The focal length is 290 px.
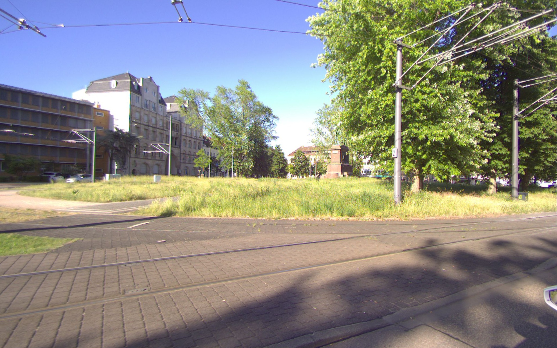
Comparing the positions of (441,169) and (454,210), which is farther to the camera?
(441,169)

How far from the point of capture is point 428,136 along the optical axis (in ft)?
43.9

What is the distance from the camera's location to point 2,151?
5151 centimetres

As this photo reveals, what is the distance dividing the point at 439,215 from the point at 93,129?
65.6 meters

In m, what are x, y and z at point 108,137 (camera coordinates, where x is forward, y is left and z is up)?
(57.47, 34.67, 7.49)

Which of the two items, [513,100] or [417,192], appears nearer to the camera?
[417,192]

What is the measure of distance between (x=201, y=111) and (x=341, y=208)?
54.9m

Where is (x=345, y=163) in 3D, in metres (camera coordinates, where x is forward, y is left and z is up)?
(50.08, -11.28, 2.11)

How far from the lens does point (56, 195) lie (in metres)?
14.4

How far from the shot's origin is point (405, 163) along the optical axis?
15.6 m

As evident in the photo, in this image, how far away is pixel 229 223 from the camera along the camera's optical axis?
27.4ft

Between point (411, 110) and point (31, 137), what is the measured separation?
222 ft

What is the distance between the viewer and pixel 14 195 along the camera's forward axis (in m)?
14.6

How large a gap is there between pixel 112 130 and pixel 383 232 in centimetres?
6387

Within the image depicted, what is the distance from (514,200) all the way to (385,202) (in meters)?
8.92

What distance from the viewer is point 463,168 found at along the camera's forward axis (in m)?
14.9

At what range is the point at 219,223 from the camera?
8.15m

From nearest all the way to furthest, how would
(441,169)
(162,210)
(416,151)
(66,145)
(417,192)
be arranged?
(162,210) < (417,192) < (416,151) < (441,169) < (66,145)

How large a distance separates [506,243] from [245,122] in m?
58.3

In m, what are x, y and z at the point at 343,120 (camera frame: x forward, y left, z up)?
(18.43, -4.06, 3.46)

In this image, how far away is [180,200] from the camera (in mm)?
11288

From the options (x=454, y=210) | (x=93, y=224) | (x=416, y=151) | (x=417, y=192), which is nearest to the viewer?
(x=93, y=224)

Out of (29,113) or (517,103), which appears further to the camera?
(29,113)
